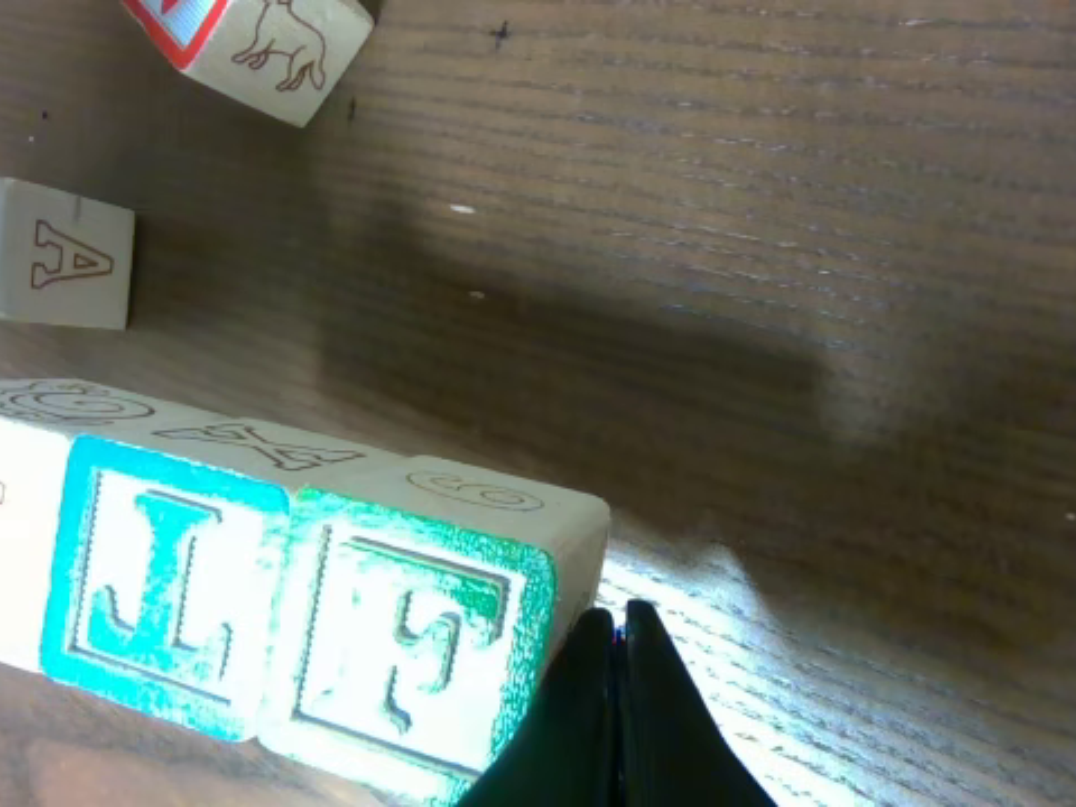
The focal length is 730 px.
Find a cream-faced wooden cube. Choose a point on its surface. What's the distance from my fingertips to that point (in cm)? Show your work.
Where the fingertips would meet: at (594, 667), depth ≈ 9.5 cm
Cream-faced wooden cube: at (28, 245), depth ≈ 15.8 cm
Ahead = object depth - fingertip depth = 15.8 - 9.5 = 6.3 cm
Right of the fingertips ≈ -12.5 cm
Down from the fingertips ≈ -6.9 cm
Total distance = √(ahead² + right² + down²) = √(6.3² + (-12.5)² + (-6.9)²) = 15.6 cm
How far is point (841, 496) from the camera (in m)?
0.12
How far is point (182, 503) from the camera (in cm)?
8.3
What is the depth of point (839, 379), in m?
0.12
